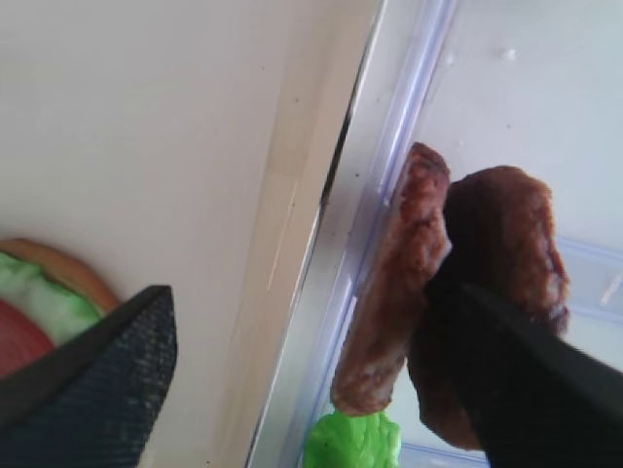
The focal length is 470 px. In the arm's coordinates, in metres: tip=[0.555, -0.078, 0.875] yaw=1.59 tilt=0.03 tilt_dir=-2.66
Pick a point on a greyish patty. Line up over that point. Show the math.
Greyish patty: pixel (395, 282)
Spot straight below the gripper: (315, 207)
Gap right in the image ~ 0.021 m
Gap up in the image ~ 0.011 m (measured in the arm's xy plane; from this camera angle, the point appears below the landing spot)
Image right, in the arm's axes = (cos(yaw), sin(yaw)) = (cos(1.59), sin(1.59)) = (-0.019, 1.000)
Image up, in the arm's axes = (-sin(yaw), cos(yaw)) = (-1.000, -0.019)
Move = gap right * image right + gap up * image up = 0.021 * (-0.019, 1.000) + 0.011 * (-1.000, -0.019) = (-0.011, 0.021) m
Goal = tip + move = (0.555, -0.078) + (-0.011, 0.021) = (0.544, -0.057) m
Length of the move = sqrt((-0.011)**2 + 0.021**2) = 0.024 m
Lined up before moving (within 0.02 m)? 0.024 >= 0.02, so no
